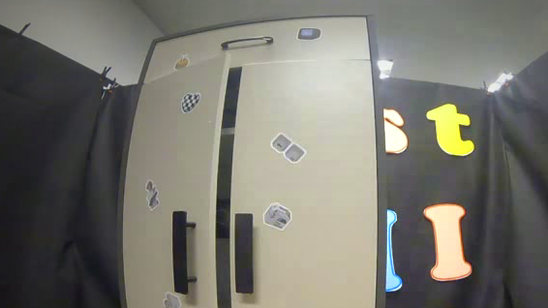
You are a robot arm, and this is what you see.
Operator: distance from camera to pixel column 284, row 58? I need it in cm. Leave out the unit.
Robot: 64.8
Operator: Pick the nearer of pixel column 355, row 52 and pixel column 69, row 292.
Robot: pixel column 355, row 52
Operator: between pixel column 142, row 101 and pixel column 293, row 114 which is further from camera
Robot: pixel column 142, row 101
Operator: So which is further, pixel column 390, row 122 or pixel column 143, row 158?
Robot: pixel column 390, row 122
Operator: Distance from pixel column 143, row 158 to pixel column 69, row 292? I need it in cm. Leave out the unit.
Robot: 84.8
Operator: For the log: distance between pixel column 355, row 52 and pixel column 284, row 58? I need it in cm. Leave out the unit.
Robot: 15.0
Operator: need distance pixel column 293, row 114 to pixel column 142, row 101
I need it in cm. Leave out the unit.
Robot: 35.7
